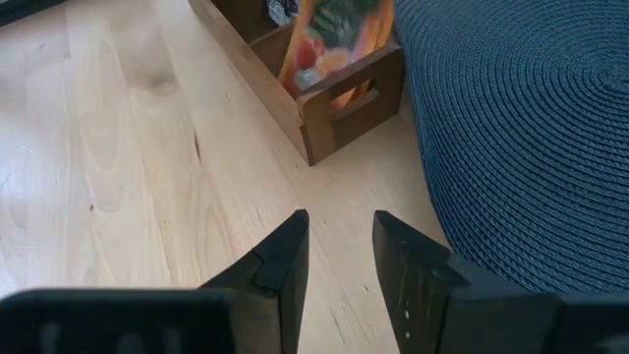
> How far ahead of your fingertips is the wooden box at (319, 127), counting only the way the gripper faces? Round it.
around 4 inches
